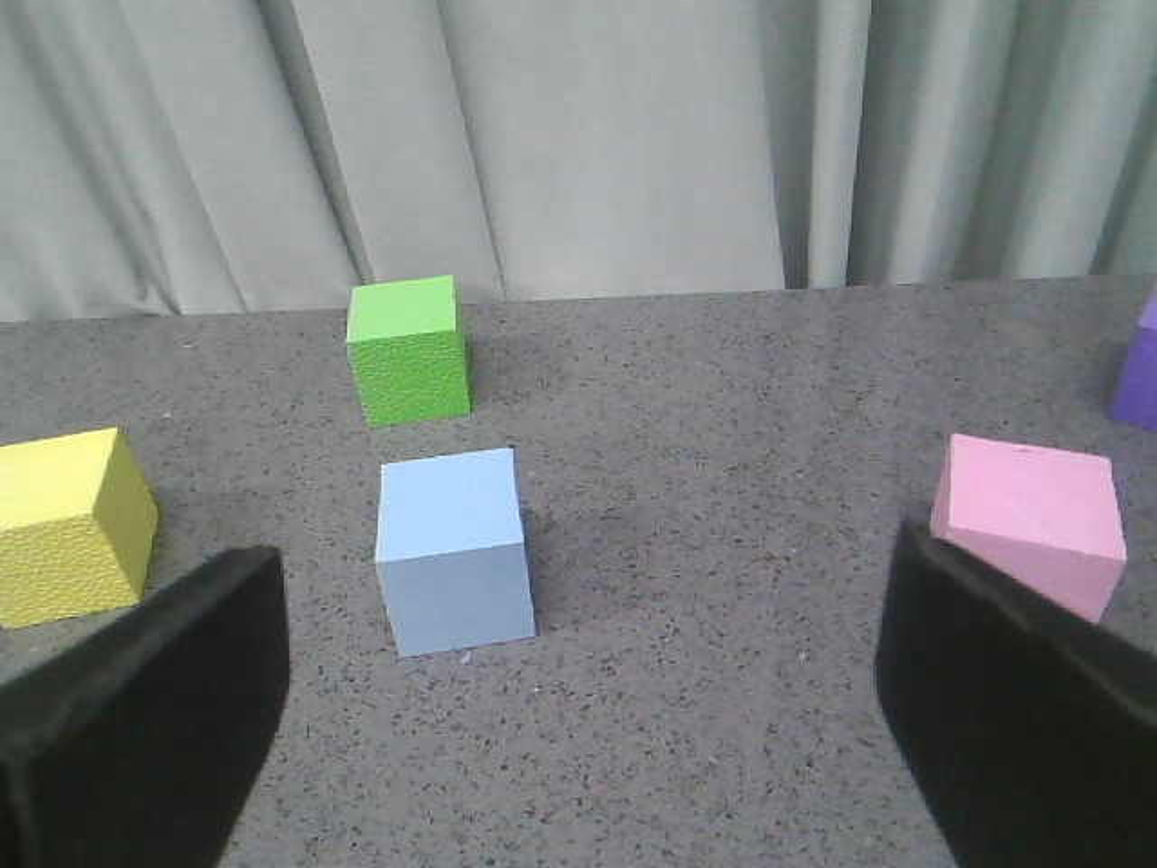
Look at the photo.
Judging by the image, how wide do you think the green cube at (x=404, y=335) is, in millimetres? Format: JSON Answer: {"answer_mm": 62}
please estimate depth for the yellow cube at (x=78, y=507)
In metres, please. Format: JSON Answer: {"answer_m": 0.389}
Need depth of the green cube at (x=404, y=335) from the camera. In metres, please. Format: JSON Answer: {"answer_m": 0.486}
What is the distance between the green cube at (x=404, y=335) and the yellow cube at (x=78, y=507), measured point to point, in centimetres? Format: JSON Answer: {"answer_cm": 17.5}
